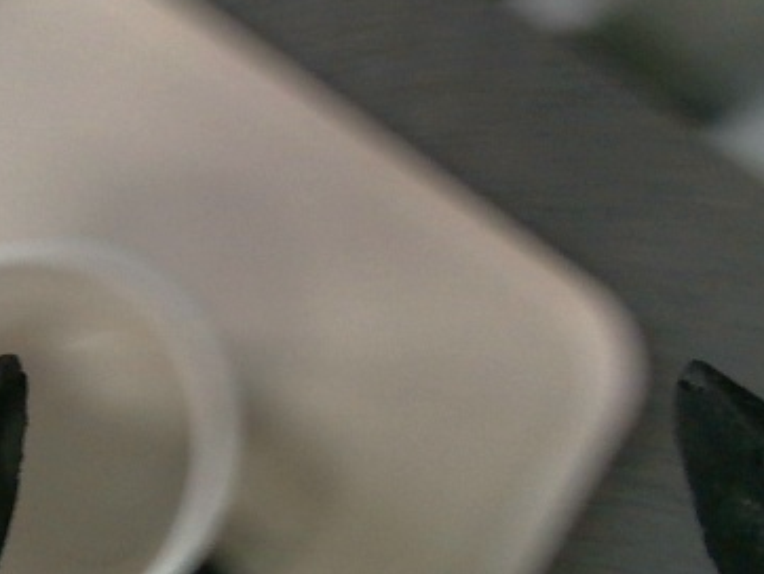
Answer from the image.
Question: Which way must you shift to be aligned with the mug @ (136, 402): left or right?
1: left 2: right
Answer: 1

Question: How far forward of the tool tip is the mug @ (136, 402), along the tool axis?
Answer: 5 in.

